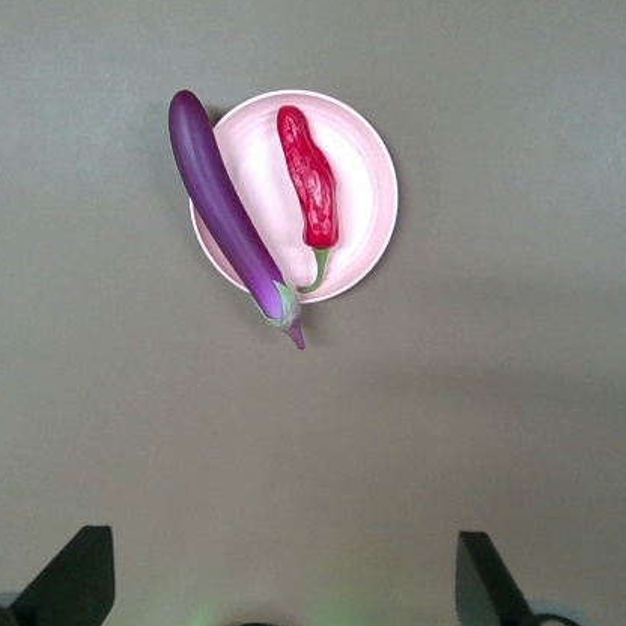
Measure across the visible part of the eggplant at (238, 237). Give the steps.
True span ~ 23.0 cm
Edges: (171, 102), (288, 335)
Span in the image = sqrt((288 - 171)**2 + (335 - 102)**2) = 261 px
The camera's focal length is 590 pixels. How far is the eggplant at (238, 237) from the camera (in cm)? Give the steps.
Distance = focal length * true span / span in the image = 590 * 23.0 / 261 = 52.0 cm
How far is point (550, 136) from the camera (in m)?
0.56
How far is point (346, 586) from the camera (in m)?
0.69
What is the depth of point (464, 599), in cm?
14.3
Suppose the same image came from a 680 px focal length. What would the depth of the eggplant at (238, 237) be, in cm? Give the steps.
Distance = focal length * true span / span in the image = 680 * 23.0 / 261 = 59.9 cm
